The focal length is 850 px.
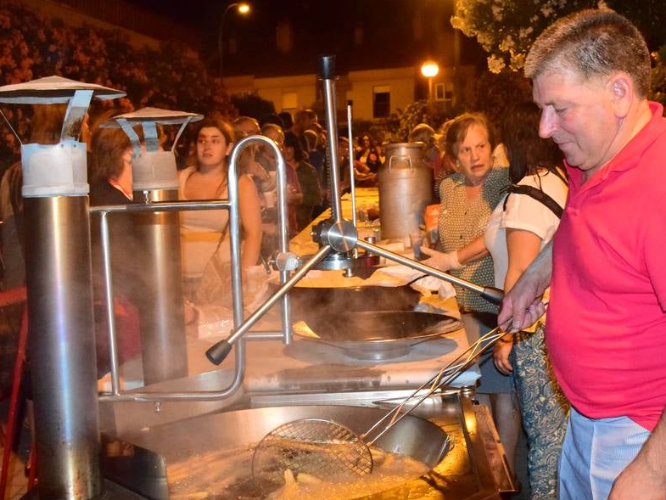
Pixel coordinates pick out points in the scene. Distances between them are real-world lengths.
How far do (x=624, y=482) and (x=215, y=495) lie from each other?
106 centimetres

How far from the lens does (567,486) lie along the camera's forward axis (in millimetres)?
2336

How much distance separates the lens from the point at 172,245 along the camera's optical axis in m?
2.52

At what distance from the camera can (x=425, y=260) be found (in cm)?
475

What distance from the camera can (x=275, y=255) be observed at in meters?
2.05

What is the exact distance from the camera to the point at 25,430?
20.8ft

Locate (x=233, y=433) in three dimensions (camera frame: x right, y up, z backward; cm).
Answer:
(-30, -55, -264)

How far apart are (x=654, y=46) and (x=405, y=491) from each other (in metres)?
9.32

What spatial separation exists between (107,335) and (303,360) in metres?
0.96

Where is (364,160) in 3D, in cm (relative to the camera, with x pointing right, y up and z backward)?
(58, 162, -1544)

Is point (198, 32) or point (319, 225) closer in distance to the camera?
point (319, 225)

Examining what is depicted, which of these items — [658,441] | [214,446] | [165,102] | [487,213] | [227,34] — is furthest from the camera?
[227,34]

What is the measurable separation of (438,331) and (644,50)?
133 cm

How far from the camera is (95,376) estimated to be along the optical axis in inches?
75.2

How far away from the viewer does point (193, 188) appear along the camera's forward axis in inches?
230

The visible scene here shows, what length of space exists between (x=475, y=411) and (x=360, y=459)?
380 mm

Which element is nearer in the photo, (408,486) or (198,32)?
(408,486)

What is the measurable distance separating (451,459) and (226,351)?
689 millimetres

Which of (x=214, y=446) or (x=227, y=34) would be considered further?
(x=227, y=34)

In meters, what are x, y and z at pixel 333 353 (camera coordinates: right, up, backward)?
(0.00, -0.37, -3.08)

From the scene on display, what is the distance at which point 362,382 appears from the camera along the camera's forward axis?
109 inches

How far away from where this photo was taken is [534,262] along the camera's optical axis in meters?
2.60

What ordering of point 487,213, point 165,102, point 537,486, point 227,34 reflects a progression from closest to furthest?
point 537,486 < point 487,213 < point 165,102 < point 227,34
